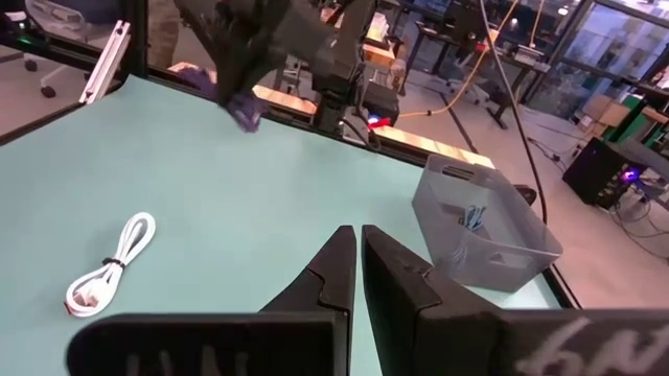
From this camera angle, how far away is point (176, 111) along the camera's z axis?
0.569 metres

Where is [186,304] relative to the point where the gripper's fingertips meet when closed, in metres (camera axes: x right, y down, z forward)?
(-0.139, 0.086, 0.194)

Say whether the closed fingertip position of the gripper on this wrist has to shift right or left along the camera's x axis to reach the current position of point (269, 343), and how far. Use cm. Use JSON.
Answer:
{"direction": "left", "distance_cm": 1.7}

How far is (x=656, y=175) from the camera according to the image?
115.88 inches

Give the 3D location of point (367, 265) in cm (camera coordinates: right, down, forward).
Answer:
(1.0, 2.1, 9.3)

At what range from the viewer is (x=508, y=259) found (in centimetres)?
39.8

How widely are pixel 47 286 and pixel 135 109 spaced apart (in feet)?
1.113

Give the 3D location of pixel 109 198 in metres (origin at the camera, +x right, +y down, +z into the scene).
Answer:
(-0.247, 0.013, 0.378)

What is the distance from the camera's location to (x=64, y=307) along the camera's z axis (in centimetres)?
27.2

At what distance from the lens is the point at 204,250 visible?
35.7 cm

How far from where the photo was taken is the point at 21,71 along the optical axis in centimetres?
208.5

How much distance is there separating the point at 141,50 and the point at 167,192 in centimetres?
33.1

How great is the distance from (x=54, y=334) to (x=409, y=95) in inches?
166.79

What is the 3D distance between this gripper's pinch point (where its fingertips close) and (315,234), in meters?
0.320

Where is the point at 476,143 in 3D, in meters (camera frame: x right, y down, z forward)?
(1.434, -0.430, 3.380)

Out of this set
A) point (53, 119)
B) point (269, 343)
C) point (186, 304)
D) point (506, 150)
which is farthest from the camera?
point (506, 150)

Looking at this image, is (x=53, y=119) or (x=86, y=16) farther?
(x=86, y=16)

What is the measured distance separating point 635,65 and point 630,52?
0.161 meters

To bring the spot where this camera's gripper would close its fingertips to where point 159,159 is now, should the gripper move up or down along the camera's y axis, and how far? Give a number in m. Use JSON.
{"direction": "up", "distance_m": 0.056}

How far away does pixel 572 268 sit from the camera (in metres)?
2.073

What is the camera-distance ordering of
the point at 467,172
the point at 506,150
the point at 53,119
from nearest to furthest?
the point at 53,119 < the point at 467,172 < the point at 506,150

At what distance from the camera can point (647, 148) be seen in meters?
2.948

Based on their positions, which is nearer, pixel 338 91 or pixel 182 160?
pixel 182 160

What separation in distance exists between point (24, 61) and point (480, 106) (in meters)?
4.720

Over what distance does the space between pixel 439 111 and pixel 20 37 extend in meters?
3.806

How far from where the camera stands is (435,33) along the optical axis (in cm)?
368.8

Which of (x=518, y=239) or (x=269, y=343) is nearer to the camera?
(x=269, y=343)
